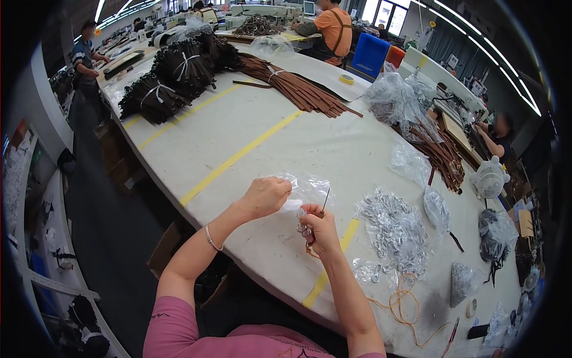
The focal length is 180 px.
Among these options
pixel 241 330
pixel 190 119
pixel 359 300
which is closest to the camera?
pixel 359 300

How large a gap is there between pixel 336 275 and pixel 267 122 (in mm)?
537

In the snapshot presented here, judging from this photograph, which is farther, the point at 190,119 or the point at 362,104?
the point at 362,104

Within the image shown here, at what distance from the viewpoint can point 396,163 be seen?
1.884 feet

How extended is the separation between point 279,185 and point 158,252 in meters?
0.575

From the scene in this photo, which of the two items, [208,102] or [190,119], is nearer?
[190,119]

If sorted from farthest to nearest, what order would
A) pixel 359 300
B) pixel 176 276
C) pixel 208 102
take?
pixel 208 102 → pixel 359 300 → pixel 176 276

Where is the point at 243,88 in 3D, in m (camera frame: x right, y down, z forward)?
(-0.186, -0.436, 0.759)

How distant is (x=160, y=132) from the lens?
551mm

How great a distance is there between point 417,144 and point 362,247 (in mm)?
596

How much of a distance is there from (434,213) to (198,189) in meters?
0.723

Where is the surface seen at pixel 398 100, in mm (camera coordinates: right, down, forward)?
(520, -364, 642)

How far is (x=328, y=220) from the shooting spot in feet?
1.100

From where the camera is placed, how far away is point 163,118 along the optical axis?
1.835 ft

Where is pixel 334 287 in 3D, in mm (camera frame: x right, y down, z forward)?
(99, 202, 298)

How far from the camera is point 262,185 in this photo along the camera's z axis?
1.104 ft

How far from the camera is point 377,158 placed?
0.598 meters

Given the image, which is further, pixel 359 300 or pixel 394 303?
pixel 394 303

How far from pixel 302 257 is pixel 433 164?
731mm

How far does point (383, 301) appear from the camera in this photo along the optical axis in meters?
0.337

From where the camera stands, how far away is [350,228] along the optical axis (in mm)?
452

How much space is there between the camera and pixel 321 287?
358 millimetres

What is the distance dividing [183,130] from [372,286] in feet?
2.488
